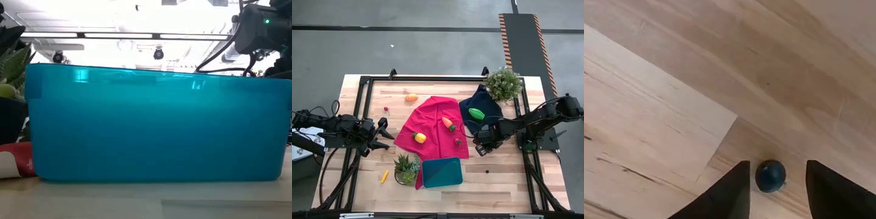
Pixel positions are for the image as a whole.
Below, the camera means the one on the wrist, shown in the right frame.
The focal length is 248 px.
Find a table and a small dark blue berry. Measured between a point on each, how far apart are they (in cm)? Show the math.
Table: pixel (875, 81), depth ≈ 10.7 cm
Small dark blue berry: pixel (770, 175), depth ≈ 11.8 cm
Difference across the image ≈ 6.2 cm
Depth difference = 11.8 - 10.7 = 1.1 cm
Total distance = √(difference across the image² + depth difference²) = √(6.2² + 1.1²) = 6.3 cm
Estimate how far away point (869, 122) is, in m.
0.115
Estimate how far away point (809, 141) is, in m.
0.120
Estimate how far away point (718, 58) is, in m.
0.106
